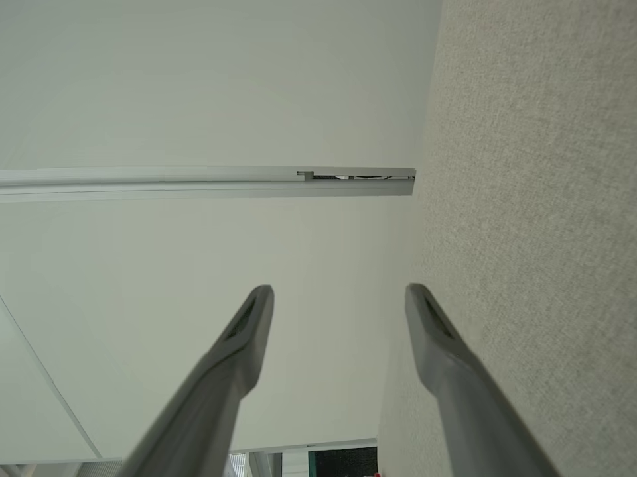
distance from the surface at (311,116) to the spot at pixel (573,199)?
Just about 56.7 cm.
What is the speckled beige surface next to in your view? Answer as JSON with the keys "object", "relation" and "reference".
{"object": "speckled beige surface", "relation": "next to", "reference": "smooth white panels"}
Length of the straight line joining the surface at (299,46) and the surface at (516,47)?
Roughly 49.2 cm.
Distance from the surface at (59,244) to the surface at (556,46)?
About 90.9 cm, straight-line.
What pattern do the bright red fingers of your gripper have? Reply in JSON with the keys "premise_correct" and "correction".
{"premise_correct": false, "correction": "The gripper fingers are grey, not bright red, and they look plain with no pattern."}
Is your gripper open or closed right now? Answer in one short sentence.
My gripper is open.
